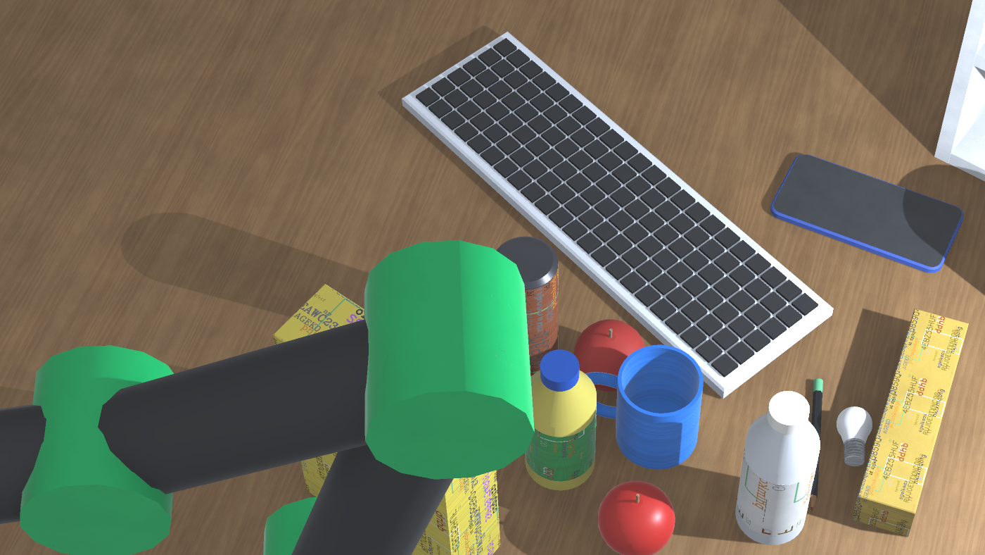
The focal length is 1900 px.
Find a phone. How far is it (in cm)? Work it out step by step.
Pixel: (867, 213)
Opposite edges: (782, 181), (952, 243)
Size in the image = sqrt((952 - 782)**2 + (243 - 181)**2) = 181 px
True size ~ 15.9 cm
Depth = focal length * true size / size in the image = 1900 * 15.9 / 181 = 166.9 cm
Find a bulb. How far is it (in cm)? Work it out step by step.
Pixel: (854, 434)
Opposite edges: (854, 406), (854, 465)
Size in the image = 465 - 406 = 59 px
True size ~ 4.9 cm
Depth = focal length * true size / size in the image = 1900 * 4.9 / 59 = 157.8 cm
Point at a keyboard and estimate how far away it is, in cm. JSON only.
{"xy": [618, 213], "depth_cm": 169.1}
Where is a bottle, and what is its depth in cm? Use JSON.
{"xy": [562, 423], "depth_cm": 146.6}
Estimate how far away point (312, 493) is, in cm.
154.9
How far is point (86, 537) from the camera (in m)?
1.19
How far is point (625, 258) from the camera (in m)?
1.66
